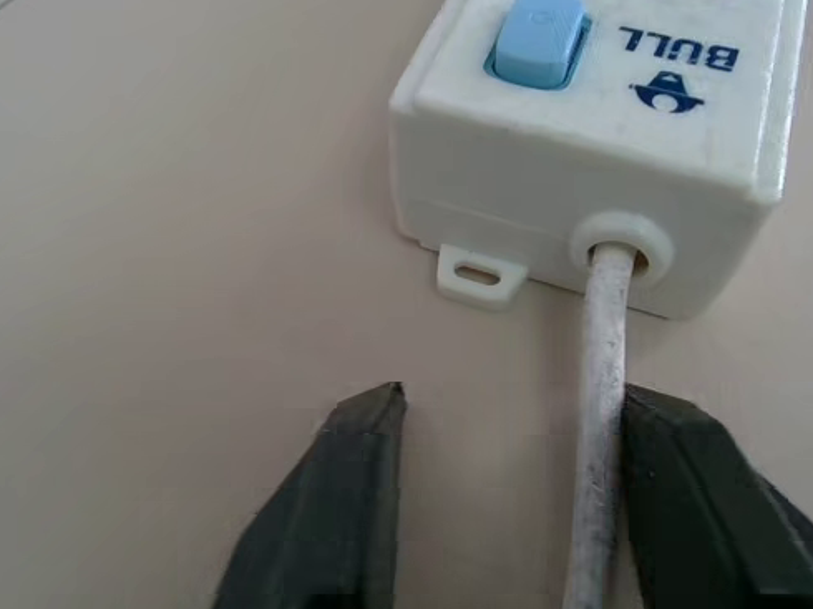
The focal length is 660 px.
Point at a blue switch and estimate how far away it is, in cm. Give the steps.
Location: (540, 38)
Endpoints: (504, 27), (578, 50)
Size in pixels = √((578 − 504)² + (50 − 27)²) = 77 px
Real size ≈ 1.2 cm
Depth = focal length × real size ÷ size in pixels = 660 × 1.2 ÷ 77 = 10.3 cm
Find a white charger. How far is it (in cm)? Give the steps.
Location: (588, 102)
Endpoints: (392, 136), (787, 136)
Size in pixels = 787 − 392 = 395 px
Real size ≈ 6.2 cm
Depth = focal length × real size ÷ size in pixels = 660 × 6.2 ÷ 395 = 10.4 cm
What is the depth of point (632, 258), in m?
0.108
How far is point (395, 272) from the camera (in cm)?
12.6
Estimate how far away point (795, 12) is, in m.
0.114
